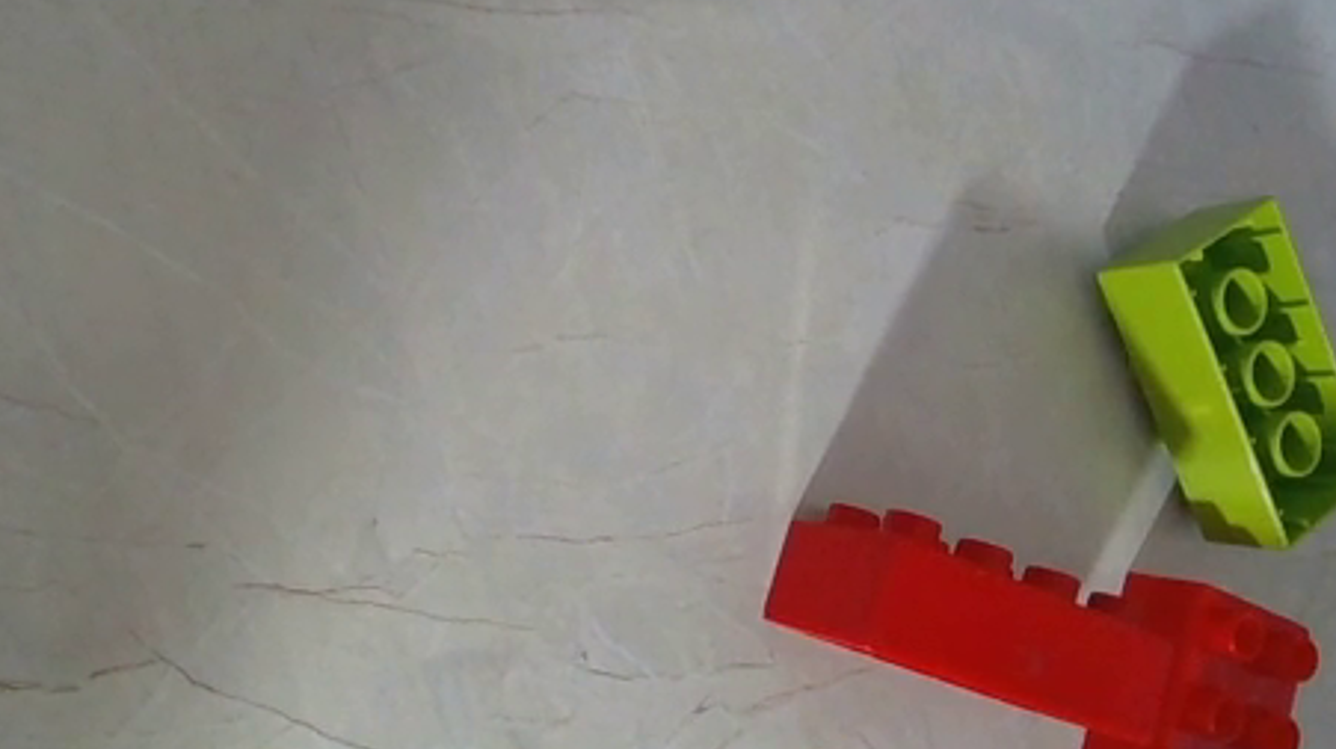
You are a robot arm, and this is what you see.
Would lifting the green lego seen at (1210,303) straight up in the picture leave it on the left side of the image?
Options: yes | no
=> no
For someone being photographed and looking back at this camera, is the red lego seen at (1177,676) on their right or left?
Options: right | left
=> left
If your eyes travel down the frame, which of the red lego seen at (1177,676) or the green lego seen at (1210,303) is the final one they meet?
Options: the green lego | the red lego
=> the red lego
